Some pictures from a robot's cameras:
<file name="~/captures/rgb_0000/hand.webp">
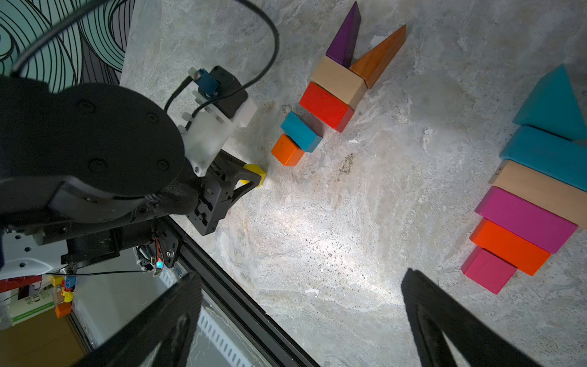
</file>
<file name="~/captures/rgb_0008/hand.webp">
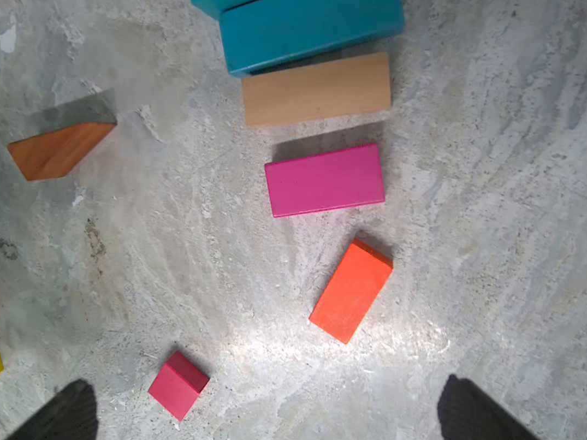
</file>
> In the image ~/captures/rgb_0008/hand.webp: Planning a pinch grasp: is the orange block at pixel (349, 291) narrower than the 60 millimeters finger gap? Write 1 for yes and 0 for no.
1
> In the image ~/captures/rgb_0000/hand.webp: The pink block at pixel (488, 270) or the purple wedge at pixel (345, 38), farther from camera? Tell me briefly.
The purple wedge, I'd say.
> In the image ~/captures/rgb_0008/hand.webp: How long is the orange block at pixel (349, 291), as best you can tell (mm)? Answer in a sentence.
It's 51 millimeters long.
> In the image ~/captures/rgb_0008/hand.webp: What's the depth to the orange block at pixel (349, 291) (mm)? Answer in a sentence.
The depth is 201 millimeters.
